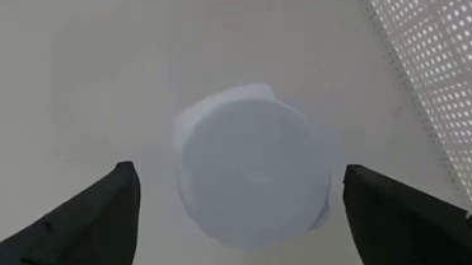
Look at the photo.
The white-capped bottle at <253, 166> sideways from the fingers: how far?
right: 1 mm

